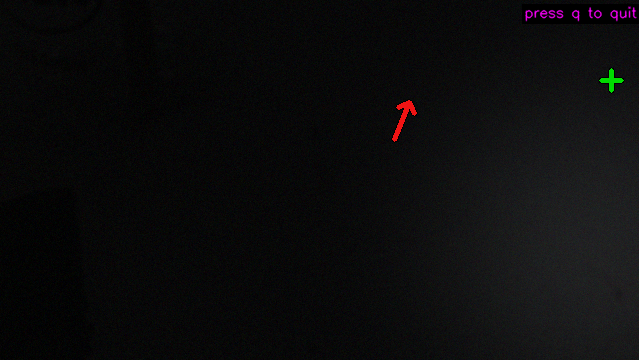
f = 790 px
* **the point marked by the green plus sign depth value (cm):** 27.4
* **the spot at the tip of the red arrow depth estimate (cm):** 26.5
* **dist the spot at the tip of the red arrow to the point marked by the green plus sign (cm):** 7.3
